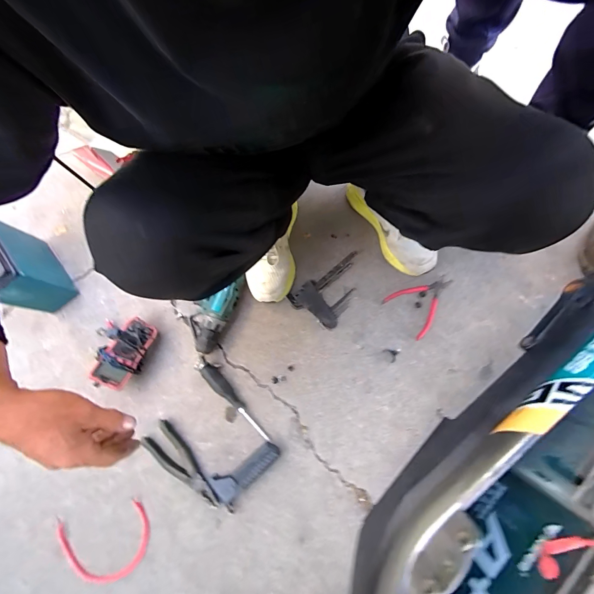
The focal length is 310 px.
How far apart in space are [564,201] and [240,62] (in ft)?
0.94

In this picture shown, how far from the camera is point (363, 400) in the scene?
61.5cm

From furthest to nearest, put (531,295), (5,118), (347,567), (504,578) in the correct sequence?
(531,295)
(347,567)
(504,578)
(5,118)

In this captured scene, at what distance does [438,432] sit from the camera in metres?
0.41

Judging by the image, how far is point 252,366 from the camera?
0.64 m

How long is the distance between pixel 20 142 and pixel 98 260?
0.342 ft

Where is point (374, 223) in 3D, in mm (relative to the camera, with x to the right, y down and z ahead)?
(172, -164, 669)

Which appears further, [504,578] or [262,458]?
[262,458]

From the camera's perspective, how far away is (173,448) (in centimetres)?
61.8

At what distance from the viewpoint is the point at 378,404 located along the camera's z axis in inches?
24.10

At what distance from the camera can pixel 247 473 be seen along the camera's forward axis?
22.90 inches

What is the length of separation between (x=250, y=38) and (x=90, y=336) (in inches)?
27.47

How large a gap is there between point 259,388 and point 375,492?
0.936 feet

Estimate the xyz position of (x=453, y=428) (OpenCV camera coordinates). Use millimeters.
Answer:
(204, 168, 399)

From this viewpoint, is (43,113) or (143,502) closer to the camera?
(43,113)

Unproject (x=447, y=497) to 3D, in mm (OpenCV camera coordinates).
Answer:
(156, 205, 321)

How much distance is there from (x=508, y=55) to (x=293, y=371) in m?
0.92

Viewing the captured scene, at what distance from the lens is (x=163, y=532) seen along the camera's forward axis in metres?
0.59

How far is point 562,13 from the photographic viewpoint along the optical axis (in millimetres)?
563

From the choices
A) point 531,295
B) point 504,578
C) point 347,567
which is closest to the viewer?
point 504,578

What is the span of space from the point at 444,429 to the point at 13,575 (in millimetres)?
789

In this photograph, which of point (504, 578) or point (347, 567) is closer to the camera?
point (504, 578)

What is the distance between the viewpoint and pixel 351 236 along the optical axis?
0.70 meters
